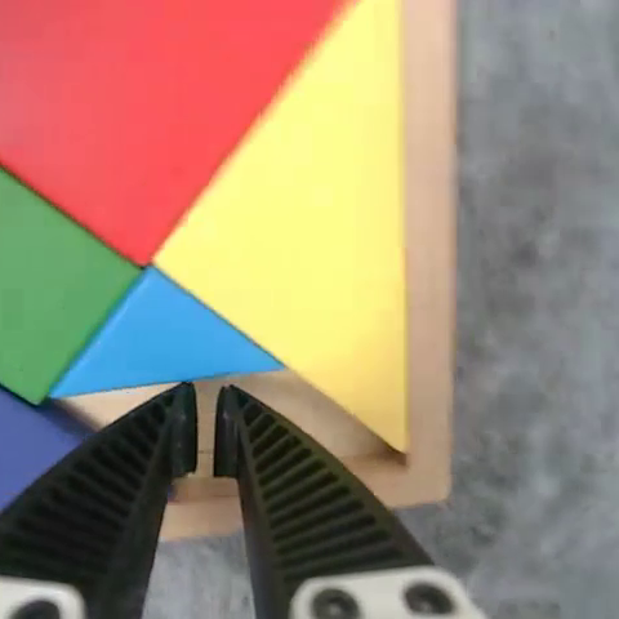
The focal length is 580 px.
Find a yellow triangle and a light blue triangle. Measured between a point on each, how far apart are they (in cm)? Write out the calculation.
Yellow triangle: pixel (333, 258), depth ≈ 12.0 cm
Light blue triangle: pixel (155, 338), depth ≈ 12.2 cm
Offset across the image ≈ 4.1 cm
Depth offset = 12.2 - 12.0 = 0.2 cm
Total distance = √(offset across the image² + depth offset²) = √(4.1² + 0.2²) = 4.1 cm
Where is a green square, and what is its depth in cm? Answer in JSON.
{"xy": [12, 276], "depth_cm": 11.1}
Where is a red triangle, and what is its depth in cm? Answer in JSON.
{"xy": [102, 90], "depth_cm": 10.3}
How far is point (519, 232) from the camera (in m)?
0.126
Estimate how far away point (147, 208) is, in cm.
11.0
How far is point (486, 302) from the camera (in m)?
0.130
